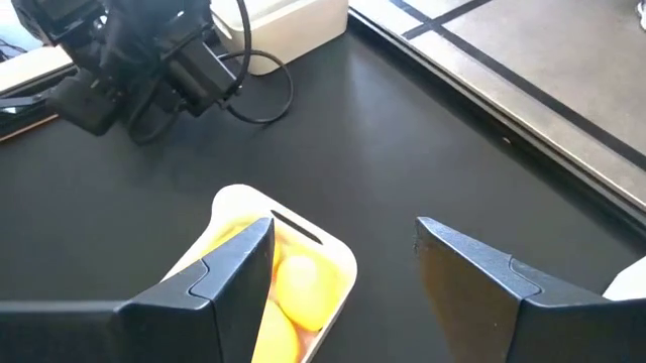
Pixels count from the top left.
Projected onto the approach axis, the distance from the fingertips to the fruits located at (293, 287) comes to 12 centimetres.
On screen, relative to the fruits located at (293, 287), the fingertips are higher.
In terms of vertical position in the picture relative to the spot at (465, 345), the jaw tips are further up.
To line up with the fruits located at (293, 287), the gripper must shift left.
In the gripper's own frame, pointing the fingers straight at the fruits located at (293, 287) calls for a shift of 3 centimetres left and 12 centimetres down.
